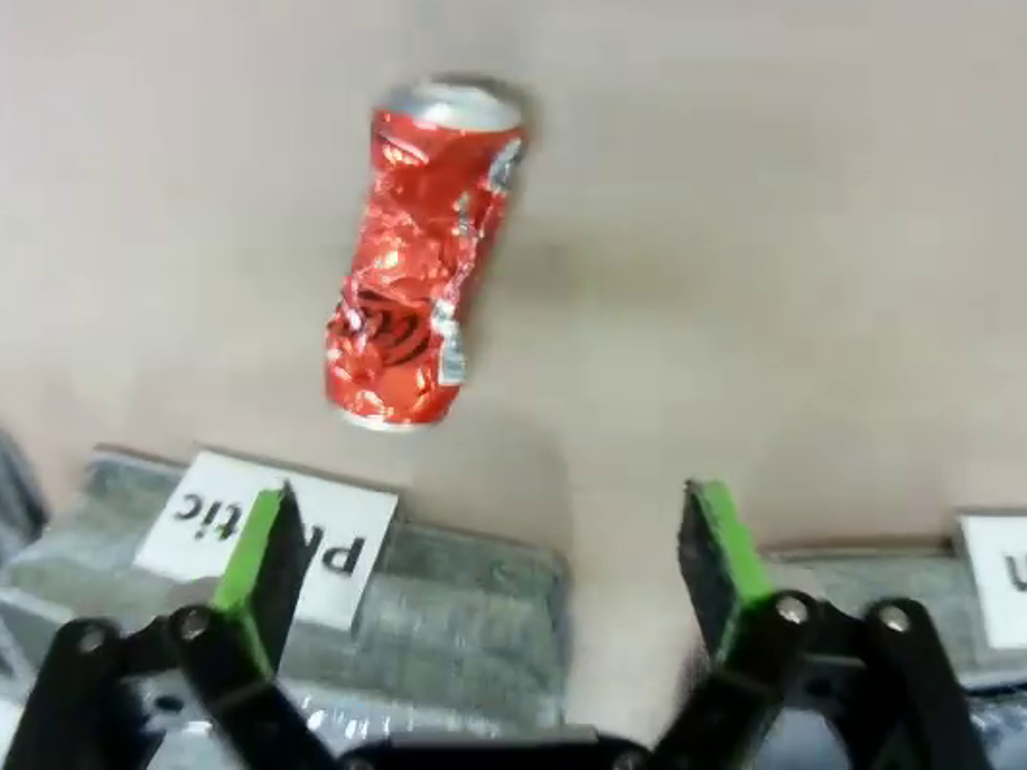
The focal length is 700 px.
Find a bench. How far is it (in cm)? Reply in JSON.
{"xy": [823, 192], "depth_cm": 24.2}
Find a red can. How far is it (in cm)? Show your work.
Pixel: (419, 257)
Edges: (383, 429), (459, 82)
Span in pixels = √((459 - 383)² + (429 - 82)²) = 355 px
Physical span ≈ 13.0 cm
Depth = focal length · physical span / span in pixels = 700 · 13.0 / 355 = 25.6 cm
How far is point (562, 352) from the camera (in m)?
0.287
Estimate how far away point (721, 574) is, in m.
0.110
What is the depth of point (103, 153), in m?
0.301
